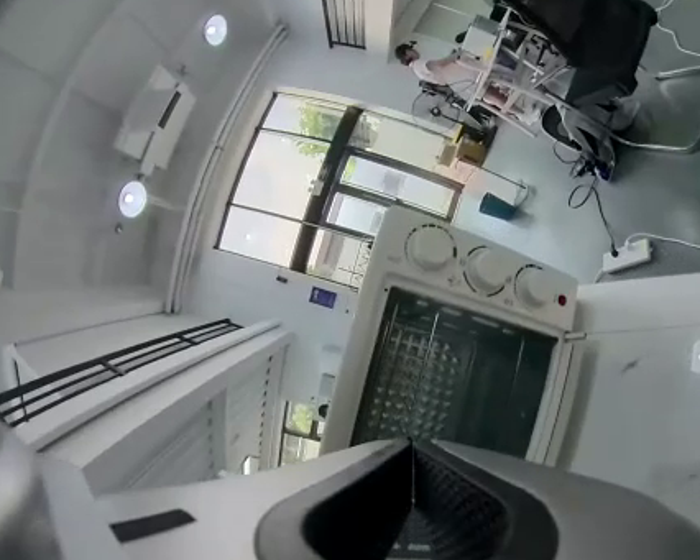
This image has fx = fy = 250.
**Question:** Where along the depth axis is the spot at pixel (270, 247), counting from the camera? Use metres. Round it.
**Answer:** 4.85 m

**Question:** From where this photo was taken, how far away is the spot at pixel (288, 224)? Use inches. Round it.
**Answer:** 190 in

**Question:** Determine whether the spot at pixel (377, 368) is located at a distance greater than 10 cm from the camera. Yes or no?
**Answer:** yes

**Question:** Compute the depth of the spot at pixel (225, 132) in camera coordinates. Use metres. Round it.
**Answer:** 4.48 m

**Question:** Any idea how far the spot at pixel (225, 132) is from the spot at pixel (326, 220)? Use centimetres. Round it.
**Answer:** 262 cm

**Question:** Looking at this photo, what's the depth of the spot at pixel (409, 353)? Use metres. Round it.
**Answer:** 0.25 m

